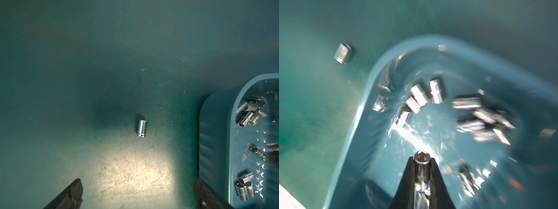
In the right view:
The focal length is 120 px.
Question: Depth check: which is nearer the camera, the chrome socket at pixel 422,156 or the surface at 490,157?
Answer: The chrome socket at pixel 422,156.

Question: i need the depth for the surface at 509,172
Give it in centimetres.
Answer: 13.0cm.

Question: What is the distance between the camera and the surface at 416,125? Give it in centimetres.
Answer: 15.7cm.

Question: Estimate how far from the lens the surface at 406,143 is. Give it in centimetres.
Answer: 16.4cm.

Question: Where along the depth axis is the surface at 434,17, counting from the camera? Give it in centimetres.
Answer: 13.3cm.

